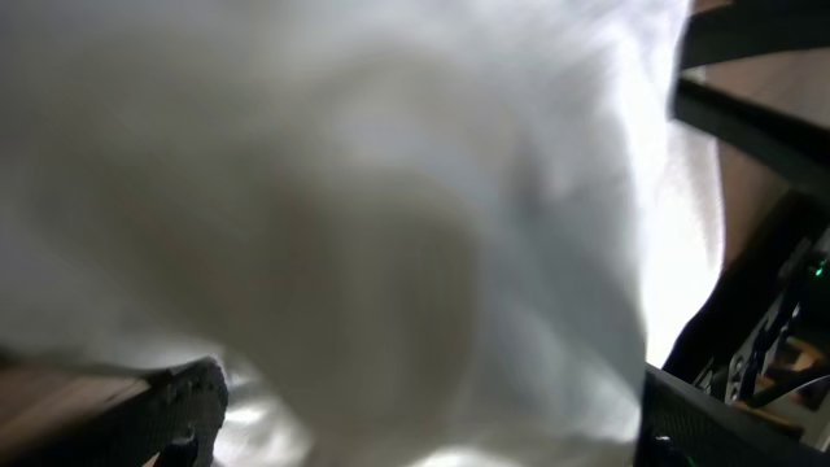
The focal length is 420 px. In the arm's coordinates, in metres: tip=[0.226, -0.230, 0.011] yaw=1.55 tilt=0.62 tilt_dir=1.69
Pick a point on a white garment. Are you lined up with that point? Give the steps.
White garment: at (361, 187)
Going straight down, the gripper lands at: (349, 317)
Error right in the picture ≈ 0.007 m
Error up in the picture ≈ 0.036 m
Picture right, in the arm's axes = (cos(yaw), sin(yaw)) = (cos(1.55), sin(1.55)) = (0.021, 1.000)
Picture up, in the arm's axes = (-sin(yaw), cos(yaw)) = (-1.000, 0.021)
Move = error right · picture right + error up · picture up = 0.007 · (0.021, 1.000) + 0.036 · (-1.000, 0.021) = (-0.036, 0.008) m
Target = tip + move = (0.226, -0.230) + (-0.036, 0.008) = (0.190, -0.222) m
Distance to move = √((-0.036)² + 0.008²) = 0.037 m
Lined up (within 0.02 m)? 0.037 ≥ 0.02, so no
